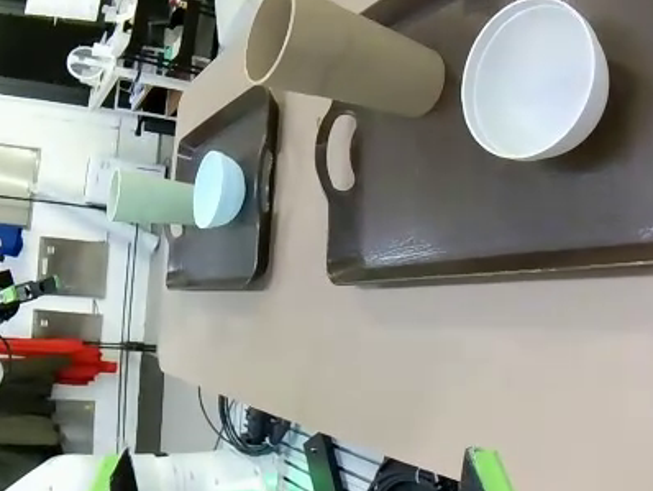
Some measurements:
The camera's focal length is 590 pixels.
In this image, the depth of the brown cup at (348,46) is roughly 451 millimetres.
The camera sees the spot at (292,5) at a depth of 422 millimetres.
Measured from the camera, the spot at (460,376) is 468 millimetres away.
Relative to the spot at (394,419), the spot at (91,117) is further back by 3766 millimetres.
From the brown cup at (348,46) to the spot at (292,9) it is 55 millimetres.
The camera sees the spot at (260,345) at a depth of 782 millimetres.
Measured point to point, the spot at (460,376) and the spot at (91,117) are 4422 millimetres apart.
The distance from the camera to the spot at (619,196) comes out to 360 millimetres.
